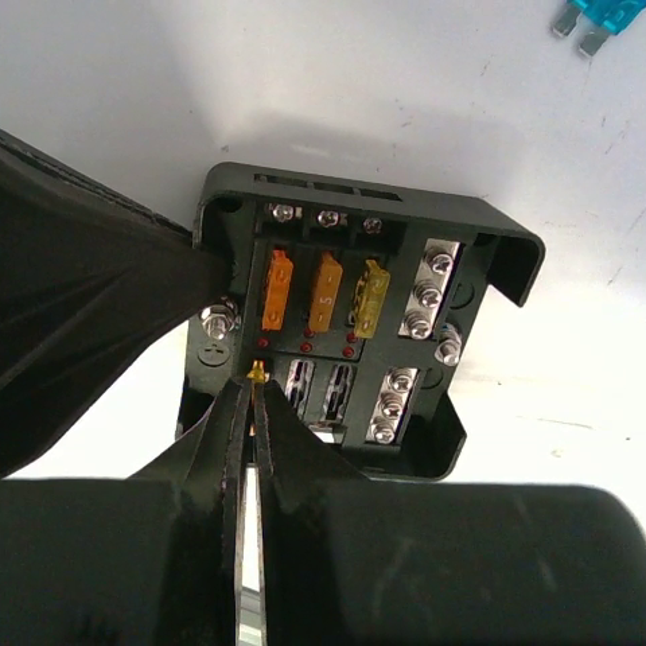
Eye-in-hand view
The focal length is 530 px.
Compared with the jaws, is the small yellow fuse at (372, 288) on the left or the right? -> right
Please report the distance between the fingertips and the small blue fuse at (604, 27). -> 13.7cm
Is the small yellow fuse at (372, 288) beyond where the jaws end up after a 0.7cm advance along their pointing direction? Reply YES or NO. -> YES
